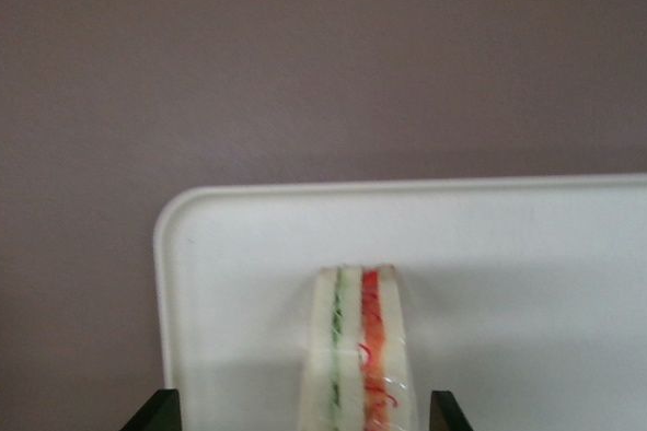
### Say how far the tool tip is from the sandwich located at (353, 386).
2.2 centimeters

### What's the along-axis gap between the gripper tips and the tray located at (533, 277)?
10.9 centimeters

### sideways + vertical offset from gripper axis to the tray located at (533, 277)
13.5 centimeters to the right / 2.4 centimeters up

